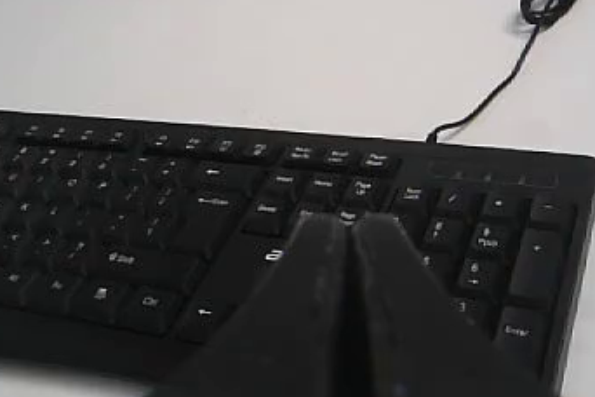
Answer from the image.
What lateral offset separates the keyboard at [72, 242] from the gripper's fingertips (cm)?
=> 11.8cm to the left, more or less.
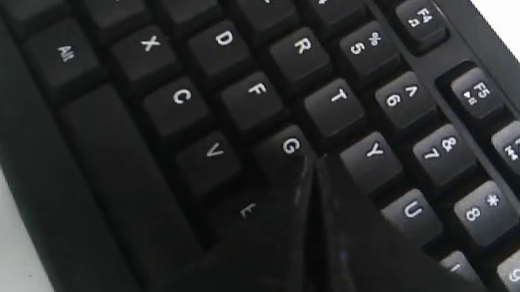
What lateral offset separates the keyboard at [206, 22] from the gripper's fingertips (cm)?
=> 3.1cm to the left, more or less.
